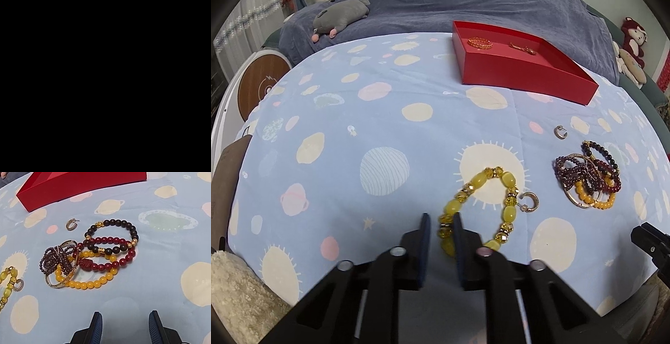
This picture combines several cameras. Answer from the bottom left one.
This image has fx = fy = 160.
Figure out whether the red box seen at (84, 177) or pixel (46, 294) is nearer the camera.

Pixel (46, 294).

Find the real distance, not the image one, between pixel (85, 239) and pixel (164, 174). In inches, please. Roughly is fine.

Approx. 7in.

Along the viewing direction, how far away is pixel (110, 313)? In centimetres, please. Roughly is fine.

Approx. 14cm.

